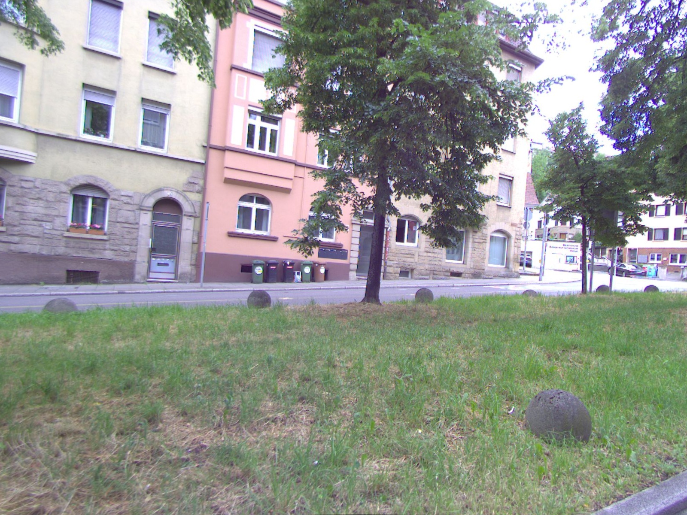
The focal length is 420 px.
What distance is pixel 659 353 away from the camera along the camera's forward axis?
5.40 m

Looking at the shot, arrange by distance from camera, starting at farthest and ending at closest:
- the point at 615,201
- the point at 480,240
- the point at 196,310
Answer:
the point at 480,240, the point at 615,201, the point at 196,310

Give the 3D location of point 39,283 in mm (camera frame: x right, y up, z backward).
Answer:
(-9890, -812, -14229)

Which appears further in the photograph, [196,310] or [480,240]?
[480,240]

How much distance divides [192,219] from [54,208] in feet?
14.6

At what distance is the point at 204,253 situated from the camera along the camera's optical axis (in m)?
17.2

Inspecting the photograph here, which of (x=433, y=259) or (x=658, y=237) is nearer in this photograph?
(x=433, y=259)

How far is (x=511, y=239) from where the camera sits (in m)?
25.7

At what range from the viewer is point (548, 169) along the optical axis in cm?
1332

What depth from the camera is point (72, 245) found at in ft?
50.0

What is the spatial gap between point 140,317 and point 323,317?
8.79 feet

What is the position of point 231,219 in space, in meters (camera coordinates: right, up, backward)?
(-4.64, 1.52, -17.76)

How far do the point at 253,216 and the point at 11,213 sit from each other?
8265 millimetres

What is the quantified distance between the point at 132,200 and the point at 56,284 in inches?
149

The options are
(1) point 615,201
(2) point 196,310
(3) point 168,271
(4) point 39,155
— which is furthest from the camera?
(3) point 168,271

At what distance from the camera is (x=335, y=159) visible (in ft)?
25.2

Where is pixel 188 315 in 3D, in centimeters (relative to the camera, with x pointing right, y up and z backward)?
(-248, -90, -688)

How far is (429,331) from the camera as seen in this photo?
605 centimetres

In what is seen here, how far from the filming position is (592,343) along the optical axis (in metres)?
5.67

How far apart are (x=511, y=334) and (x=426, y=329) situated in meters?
1.25

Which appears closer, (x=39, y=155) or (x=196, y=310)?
(x=196, y=310)

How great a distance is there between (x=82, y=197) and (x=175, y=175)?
3.28 m

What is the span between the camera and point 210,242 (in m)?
17.4
